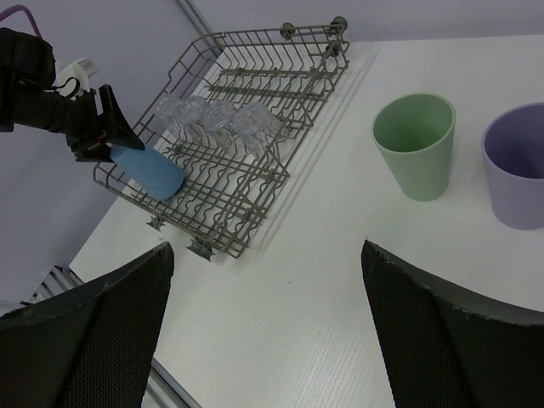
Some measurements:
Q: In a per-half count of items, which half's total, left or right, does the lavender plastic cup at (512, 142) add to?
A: right
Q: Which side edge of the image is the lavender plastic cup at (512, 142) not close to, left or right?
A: left
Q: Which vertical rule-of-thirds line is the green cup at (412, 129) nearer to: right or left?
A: right
